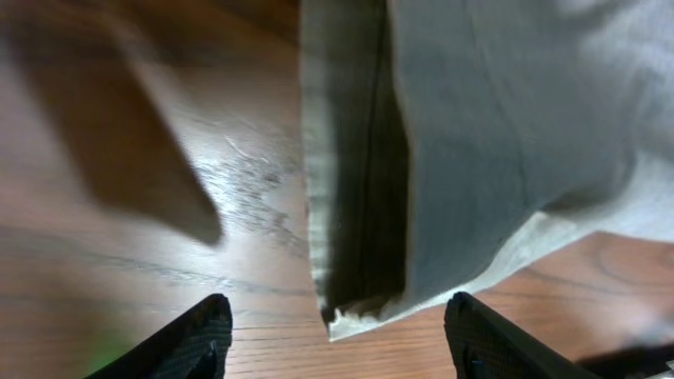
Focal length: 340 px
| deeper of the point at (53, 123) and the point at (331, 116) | point at (331, 116) |
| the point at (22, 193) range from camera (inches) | 3.0 |
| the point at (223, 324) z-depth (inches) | 3.6 |
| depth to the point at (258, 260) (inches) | 4.5 |
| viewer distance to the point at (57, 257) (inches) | 3.5 |
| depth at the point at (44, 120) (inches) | 2.8 |
